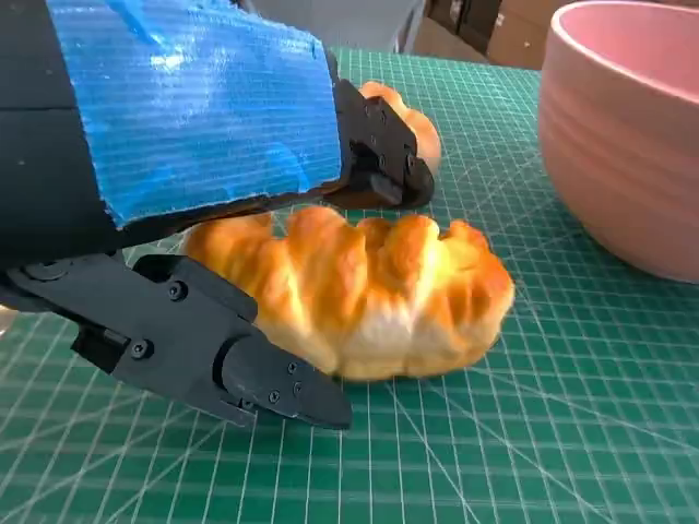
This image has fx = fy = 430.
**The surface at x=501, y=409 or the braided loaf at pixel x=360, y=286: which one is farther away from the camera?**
the surface at x=501, y=409

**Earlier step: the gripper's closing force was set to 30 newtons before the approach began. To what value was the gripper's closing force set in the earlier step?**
30 newtons

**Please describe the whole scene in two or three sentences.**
A black gripper, partly covered in blue tape, reaches in from the left towards a golden-brown, bread-like item with a bumpy surface. A second, similarly coloured item lies behind it, and a pink bowl stands on the right. Everything rests on a green mat with a pale grid, and brown boxes are visible in the background.

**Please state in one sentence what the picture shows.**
A black gripper with blue tape on it is positioned around a golden-brown, bread-like item on a green gridded mat, with a pink bowl nearby.

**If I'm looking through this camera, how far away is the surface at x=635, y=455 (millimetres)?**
roughly 144mm

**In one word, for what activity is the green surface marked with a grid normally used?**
Cutting

